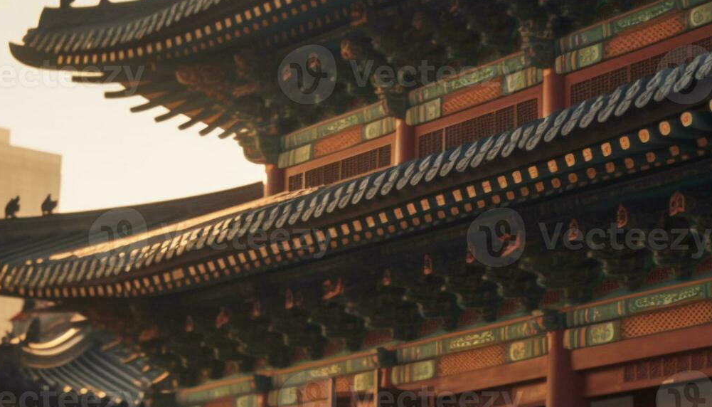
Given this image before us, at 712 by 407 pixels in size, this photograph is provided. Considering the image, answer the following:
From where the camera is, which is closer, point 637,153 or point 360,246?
point 637,153

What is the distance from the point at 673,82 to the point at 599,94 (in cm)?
386

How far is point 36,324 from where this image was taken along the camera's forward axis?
24022 mm

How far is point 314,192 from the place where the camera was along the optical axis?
16404 mm

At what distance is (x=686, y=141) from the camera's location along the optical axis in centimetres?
1212

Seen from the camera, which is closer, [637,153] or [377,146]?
[637,153]

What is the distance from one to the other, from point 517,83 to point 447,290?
8.79 ft

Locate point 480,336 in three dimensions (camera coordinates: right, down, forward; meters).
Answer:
(1.37, 1.47, 15.85)

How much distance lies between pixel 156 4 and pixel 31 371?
6.05 m

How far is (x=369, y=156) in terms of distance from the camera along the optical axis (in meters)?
18.9

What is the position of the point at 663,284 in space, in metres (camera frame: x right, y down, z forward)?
(2.99, 0.78, 13.87)

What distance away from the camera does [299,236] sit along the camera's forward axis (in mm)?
16066

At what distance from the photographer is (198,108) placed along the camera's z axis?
842 inches

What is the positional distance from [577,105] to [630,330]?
8.24 feet

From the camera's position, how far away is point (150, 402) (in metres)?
20.4

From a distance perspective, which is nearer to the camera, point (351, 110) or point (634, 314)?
point (634, 314)

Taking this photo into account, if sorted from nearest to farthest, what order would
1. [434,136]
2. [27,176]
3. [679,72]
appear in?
[679,72], [434,136], [27,176]

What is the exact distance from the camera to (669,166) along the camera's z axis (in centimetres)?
1268

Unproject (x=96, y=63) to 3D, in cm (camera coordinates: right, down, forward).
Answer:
(-369, -198, 2089)

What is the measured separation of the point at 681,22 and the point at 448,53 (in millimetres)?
3518

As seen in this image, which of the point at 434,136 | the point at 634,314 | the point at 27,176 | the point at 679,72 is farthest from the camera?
the point at 27,176

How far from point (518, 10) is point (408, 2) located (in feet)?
5.72

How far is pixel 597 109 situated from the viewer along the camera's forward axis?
12.5 metres
